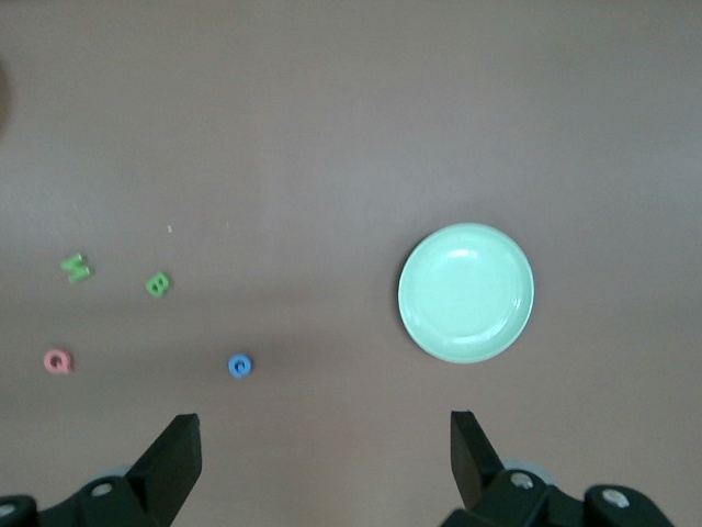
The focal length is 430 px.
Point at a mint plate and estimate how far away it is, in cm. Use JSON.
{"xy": [465, 294], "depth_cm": 62.8}
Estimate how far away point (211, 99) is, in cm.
59.1
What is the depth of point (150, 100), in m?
0.587
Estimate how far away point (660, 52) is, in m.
0.614
